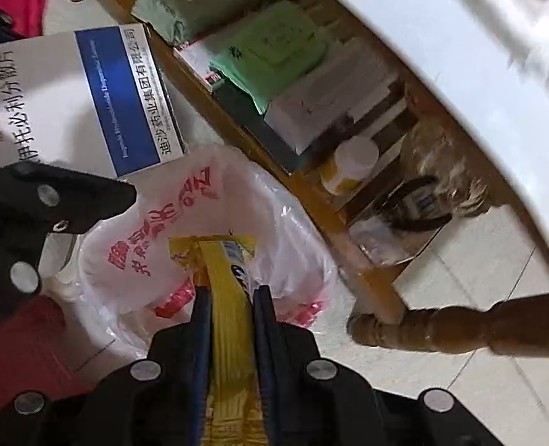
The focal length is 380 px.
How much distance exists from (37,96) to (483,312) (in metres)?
0.387

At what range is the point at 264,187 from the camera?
15.96 inches

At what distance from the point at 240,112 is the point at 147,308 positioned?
0.270 m

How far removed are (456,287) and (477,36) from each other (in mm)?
644

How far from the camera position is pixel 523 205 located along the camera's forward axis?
0.126m

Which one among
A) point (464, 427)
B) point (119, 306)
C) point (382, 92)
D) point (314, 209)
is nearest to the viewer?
point (464, 427)

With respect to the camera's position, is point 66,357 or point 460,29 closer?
point 460,29

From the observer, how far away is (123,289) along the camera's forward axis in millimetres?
401

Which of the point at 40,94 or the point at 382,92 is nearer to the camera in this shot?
the point at 40,94

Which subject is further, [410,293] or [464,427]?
[410,293]

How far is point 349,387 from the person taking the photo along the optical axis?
2.88 inches

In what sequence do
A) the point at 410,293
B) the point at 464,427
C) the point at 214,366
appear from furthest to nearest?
the point at 410,293 > the point at 214,366 > the point at 464,427

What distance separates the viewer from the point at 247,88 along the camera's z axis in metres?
0.441

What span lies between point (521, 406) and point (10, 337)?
0.972 meters

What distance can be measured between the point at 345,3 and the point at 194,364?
0.138 m

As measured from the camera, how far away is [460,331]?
351mm

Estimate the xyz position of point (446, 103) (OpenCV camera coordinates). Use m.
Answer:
(0.067, -0.044, 0.129)

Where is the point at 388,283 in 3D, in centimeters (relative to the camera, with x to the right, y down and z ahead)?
(14.7, 7.8, 46.9)

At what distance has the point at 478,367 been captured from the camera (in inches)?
25.78

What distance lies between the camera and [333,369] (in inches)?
3.12

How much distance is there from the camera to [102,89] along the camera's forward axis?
120 mm

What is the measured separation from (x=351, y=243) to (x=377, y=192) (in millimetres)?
83

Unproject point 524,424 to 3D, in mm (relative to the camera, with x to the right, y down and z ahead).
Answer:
(599, 473, 651)
